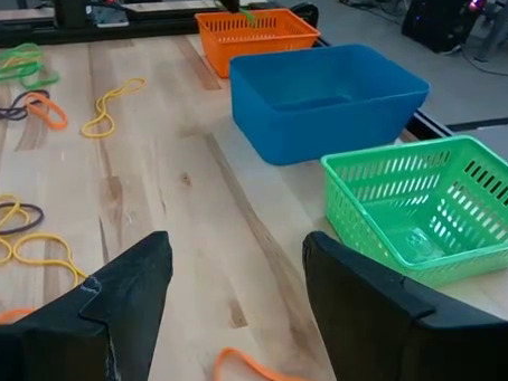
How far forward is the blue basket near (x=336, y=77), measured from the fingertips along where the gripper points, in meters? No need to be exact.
Something like 0.39 m.
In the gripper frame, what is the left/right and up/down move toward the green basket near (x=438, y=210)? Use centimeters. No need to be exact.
It's 20 cm right and 8 cm down in the gripper's frame.
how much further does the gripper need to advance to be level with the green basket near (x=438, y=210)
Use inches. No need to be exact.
That'd be 8 in.
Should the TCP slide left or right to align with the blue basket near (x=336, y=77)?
Pretty sure it's right.
